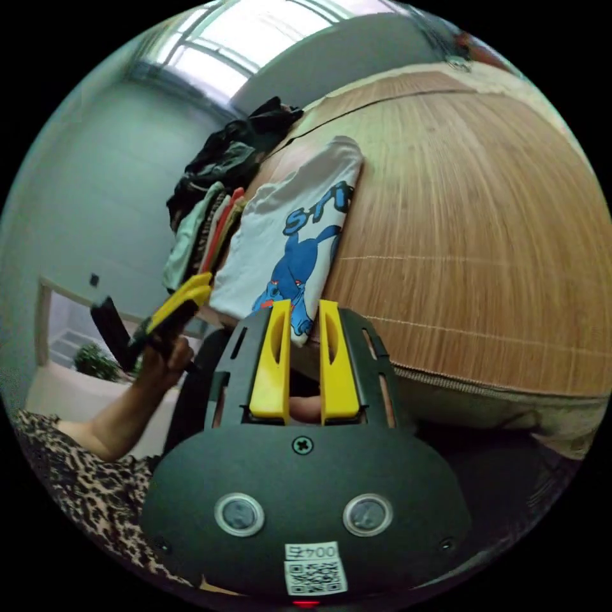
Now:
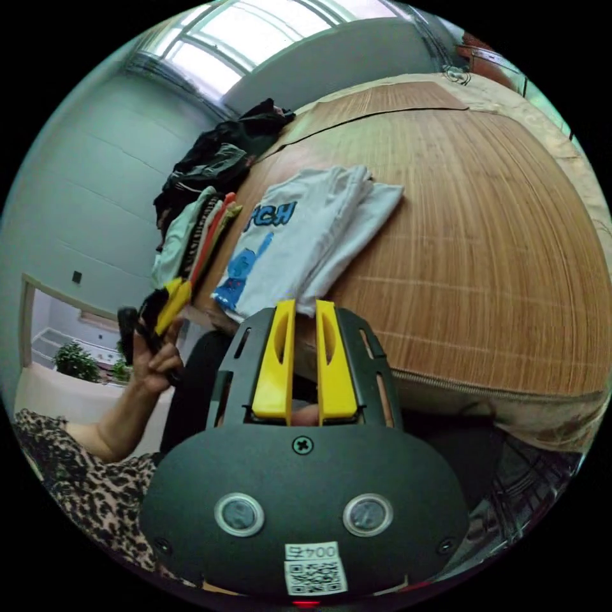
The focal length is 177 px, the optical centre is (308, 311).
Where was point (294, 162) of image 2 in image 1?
[303, 152]
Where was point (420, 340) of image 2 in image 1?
[454, 332]
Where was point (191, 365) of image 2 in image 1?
[198, 364]
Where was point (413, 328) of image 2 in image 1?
[444, 317]
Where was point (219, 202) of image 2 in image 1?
[227, 197]
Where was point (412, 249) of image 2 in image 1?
[436, 221]
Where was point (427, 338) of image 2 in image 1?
[463, 329]
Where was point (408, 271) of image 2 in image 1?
[434, 247]
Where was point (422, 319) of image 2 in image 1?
[456, 304]
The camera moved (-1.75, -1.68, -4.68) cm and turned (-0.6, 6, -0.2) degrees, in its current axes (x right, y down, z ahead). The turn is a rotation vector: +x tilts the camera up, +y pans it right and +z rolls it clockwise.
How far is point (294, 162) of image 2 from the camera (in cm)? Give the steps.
Same point in image 1: (303, 152)
Lens distortion: too large to triangulate
Depth by eye ≈ 52.2 cm
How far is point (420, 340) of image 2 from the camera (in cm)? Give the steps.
Same point in image 1: (454, 332)
Lens distortion: too large to triangulate
Depth by eye ≈ 18.7 cm
